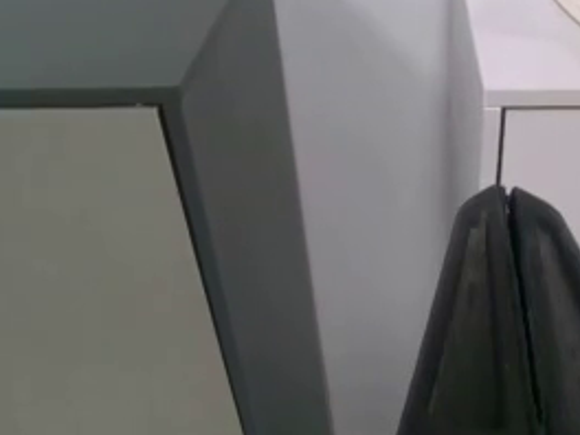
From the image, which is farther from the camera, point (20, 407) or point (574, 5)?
point (20, 407)

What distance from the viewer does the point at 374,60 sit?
59.2 centimetres

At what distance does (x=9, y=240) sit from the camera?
44.3 cm

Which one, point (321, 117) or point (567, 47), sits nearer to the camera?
point (567, 47)

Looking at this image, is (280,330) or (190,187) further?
(280,330)

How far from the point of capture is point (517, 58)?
35.0 cm

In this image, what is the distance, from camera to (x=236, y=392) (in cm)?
50.1

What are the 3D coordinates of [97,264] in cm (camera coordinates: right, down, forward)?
(-10.6, 2.8, 44.3)

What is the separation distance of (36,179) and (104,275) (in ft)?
0.223

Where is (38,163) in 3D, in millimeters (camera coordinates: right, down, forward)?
(-127, -27, 411)

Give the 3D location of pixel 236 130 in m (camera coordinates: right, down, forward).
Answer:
(-0.032, -0.055, 0.482)

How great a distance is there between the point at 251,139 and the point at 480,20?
0.192m

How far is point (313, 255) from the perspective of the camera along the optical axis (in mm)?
733

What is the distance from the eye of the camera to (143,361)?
1.594 feet

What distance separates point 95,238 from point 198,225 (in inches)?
2.26

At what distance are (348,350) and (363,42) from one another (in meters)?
0.368

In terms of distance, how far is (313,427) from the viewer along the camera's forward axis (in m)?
0.755

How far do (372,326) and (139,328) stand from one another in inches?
14.36

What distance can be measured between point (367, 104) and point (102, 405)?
310 mm

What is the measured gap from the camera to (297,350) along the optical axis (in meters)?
0.676

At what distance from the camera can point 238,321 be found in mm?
485
